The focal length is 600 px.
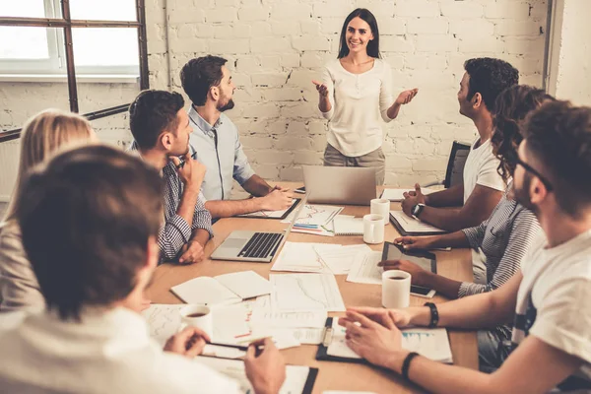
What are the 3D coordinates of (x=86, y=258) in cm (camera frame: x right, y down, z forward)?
(-27, 8, 76)

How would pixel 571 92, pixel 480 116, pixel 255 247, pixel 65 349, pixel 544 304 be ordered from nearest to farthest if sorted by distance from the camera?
pixel 65 349, pixel 544 304, pixel 255 247, pixel 480 116, pixel 571 92

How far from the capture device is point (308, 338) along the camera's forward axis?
140 centimetres

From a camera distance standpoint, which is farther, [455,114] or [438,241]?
[455,114]

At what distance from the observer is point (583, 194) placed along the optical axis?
1.12m

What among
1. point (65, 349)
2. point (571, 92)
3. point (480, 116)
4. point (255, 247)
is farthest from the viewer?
point (571, 92)

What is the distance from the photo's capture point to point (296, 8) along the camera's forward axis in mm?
3715

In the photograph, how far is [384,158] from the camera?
3.69 metres

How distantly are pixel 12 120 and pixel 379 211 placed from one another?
1.60 m

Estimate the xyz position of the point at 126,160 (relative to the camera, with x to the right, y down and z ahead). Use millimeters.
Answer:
(-228, -50, 809)

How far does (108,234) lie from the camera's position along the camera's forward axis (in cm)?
76

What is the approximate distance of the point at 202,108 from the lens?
287 cm

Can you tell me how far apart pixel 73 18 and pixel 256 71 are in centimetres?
117

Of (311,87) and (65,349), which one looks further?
(311,87)

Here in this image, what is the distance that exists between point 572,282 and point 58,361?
0.88m

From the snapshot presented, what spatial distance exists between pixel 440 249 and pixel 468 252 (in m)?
0.09

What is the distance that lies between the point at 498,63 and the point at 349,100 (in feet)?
3.84

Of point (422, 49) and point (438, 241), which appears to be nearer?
point (438, 241)

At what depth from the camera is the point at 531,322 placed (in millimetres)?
1240

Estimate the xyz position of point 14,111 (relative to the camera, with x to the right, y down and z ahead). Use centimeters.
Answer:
(-124, -38, 264)

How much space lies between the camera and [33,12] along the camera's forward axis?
9.16ft

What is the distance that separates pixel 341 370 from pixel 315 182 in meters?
1.40

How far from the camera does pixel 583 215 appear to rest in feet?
3.76
